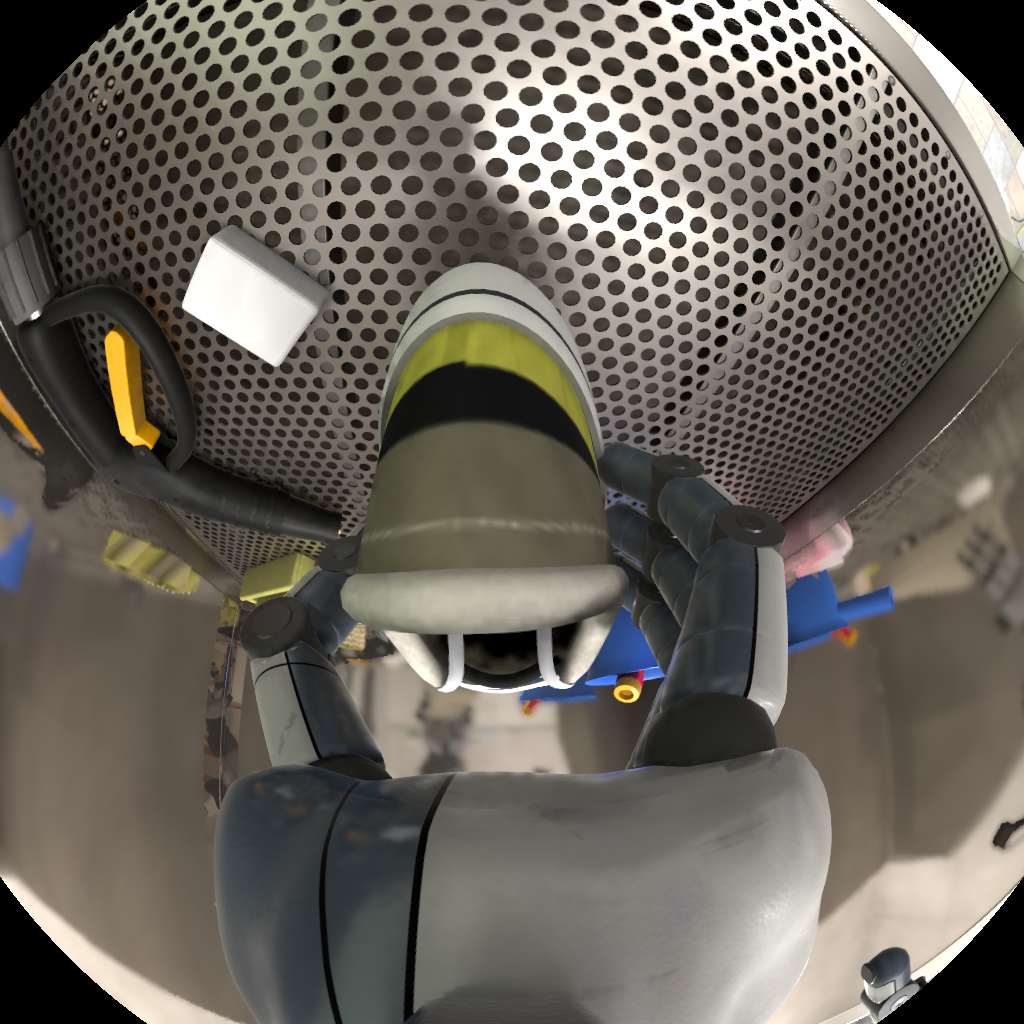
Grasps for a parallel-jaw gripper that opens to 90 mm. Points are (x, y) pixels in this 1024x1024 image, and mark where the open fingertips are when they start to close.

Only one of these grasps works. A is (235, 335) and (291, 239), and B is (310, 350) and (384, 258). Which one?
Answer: A

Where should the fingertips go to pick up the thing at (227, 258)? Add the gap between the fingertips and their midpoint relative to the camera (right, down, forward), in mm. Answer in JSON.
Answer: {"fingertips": [[190, 265], [326, 330]], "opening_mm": 83, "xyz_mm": [-120, -102, 129]}

